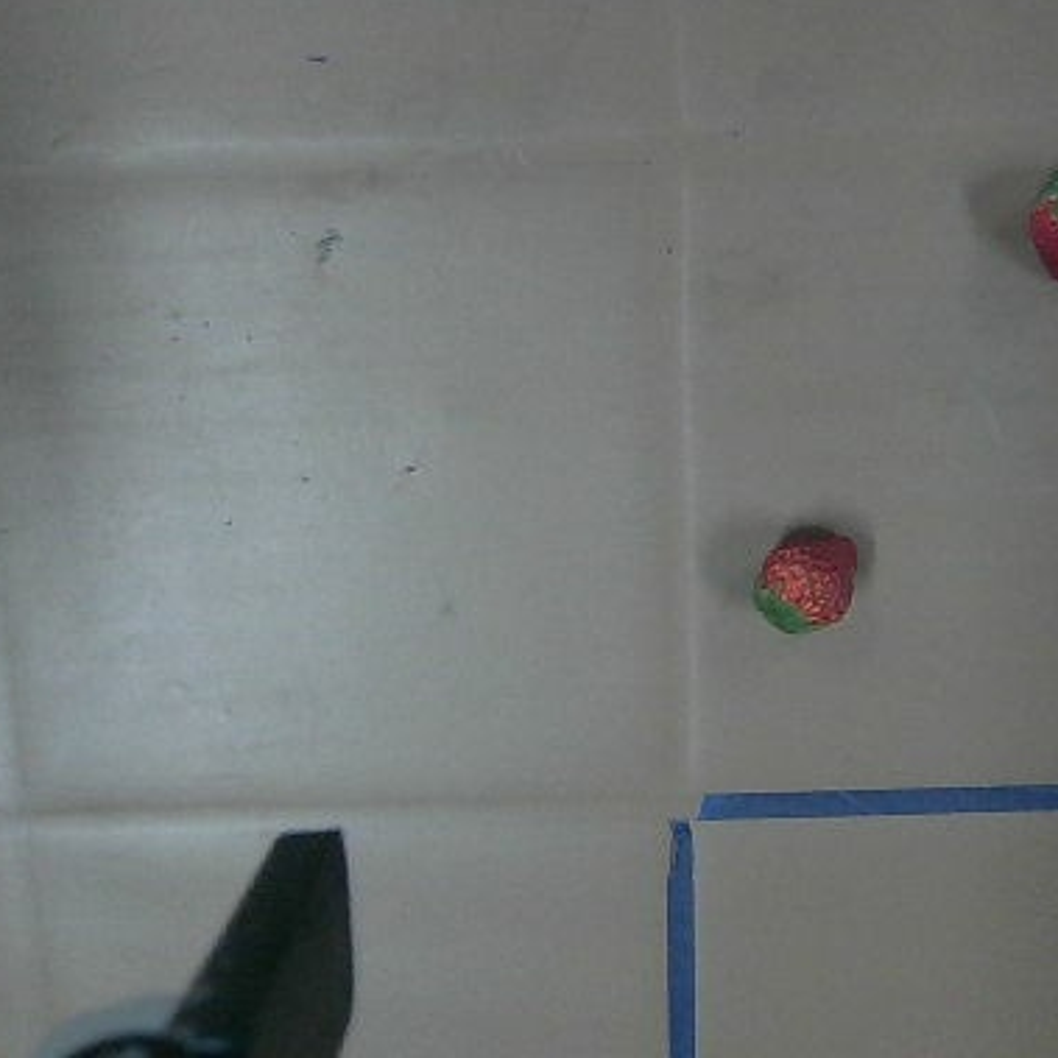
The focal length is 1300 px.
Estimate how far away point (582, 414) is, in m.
0.43
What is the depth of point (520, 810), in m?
0.46
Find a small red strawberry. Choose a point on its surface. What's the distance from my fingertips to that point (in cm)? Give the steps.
Where the fingertips would meet: pixel (736, 858), depth ≈ 16.0 cm
Small red strawberry: pixel (810, 570), depth ≈ 41.4 cm
Forward = object depth − fingertip depth = 41.4 − 16.0 = 25.4 cm
Right of the fingertips ≈ 4.3 cm
Down from the fingertips ≈ -0.1 cm
Total distance = √(forward² + right² + down²) = √(25.4² + 4.3² + (-0.1)²) = 25.8 cm
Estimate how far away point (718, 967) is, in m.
0.47
